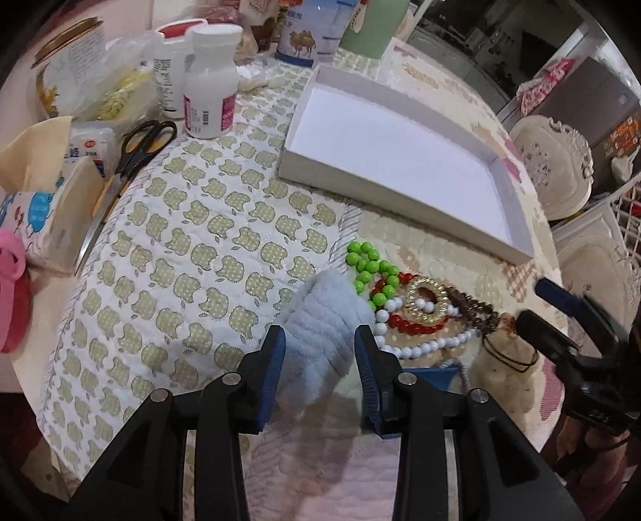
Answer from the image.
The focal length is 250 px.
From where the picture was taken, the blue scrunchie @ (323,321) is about thirteen centimetres away.
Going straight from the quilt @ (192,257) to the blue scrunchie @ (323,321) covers ten centimetres.
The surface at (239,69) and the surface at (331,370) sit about thirty-one centimetres from each other.
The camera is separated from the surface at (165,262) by fifteen centimetres.
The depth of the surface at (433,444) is five centimetres.
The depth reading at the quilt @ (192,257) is sixteen centimetres.
